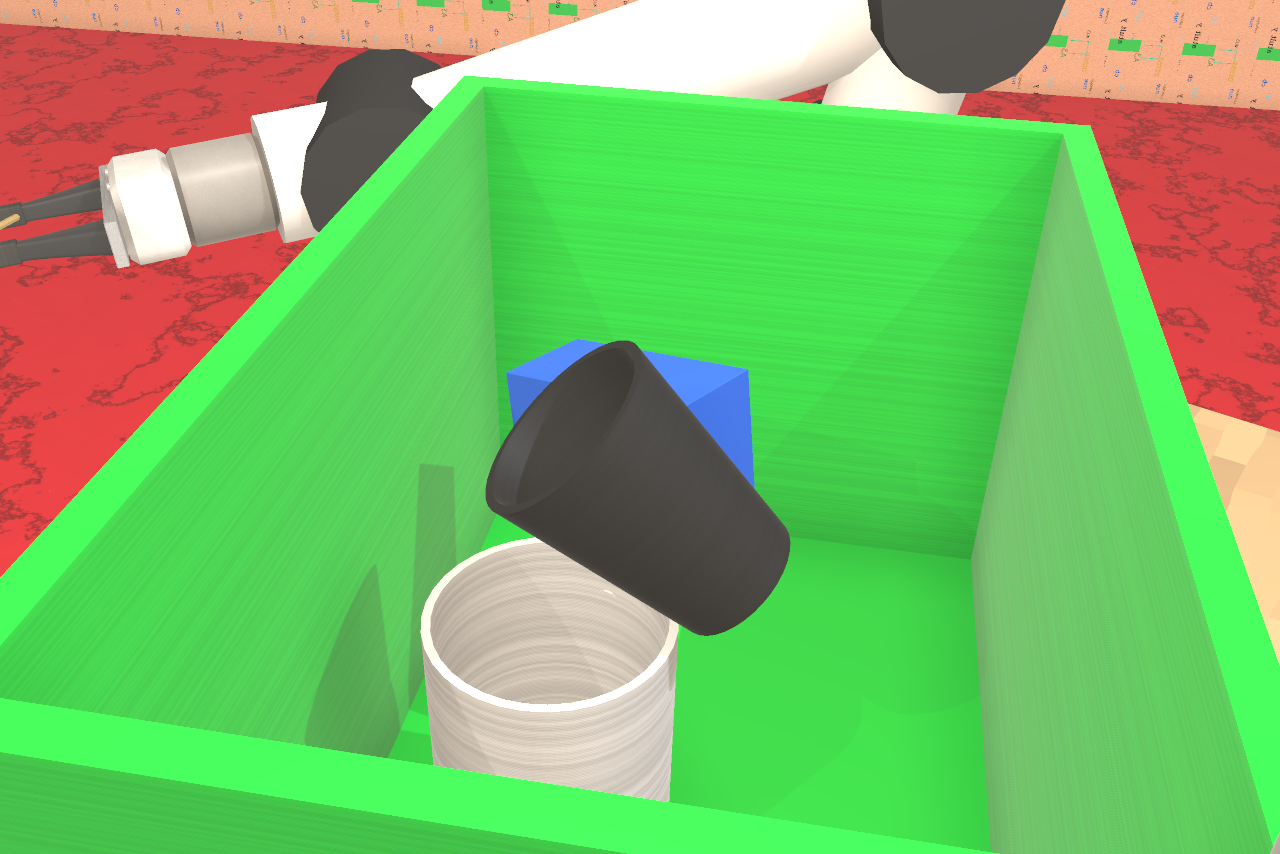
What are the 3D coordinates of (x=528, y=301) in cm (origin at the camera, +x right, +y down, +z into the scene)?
(-5.1, -5.8, 58.3)

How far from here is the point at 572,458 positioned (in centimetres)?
40.7

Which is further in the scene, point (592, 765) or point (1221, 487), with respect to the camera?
point (1221, 487)

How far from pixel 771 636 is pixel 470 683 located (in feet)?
0.540

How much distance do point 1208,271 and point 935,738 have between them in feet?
8.307

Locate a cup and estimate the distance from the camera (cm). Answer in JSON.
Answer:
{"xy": [639, 493], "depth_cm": 35.5}

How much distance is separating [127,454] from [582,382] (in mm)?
145

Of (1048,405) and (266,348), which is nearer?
(266,348)

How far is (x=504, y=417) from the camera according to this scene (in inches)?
24.44

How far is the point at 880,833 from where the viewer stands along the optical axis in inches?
18.90

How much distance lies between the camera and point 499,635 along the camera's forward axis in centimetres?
45.8

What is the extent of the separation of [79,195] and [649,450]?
48.5 centimetres

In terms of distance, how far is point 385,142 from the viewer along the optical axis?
0.665 m

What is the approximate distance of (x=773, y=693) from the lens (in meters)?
0.540

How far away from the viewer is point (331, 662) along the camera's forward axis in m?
0.430

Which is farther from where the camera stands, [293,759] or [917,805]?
[917,805]

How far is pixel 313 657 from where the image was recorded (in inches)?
16.24

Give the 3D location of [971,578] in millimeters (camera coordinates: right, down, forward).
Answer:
(159, 73, 606)
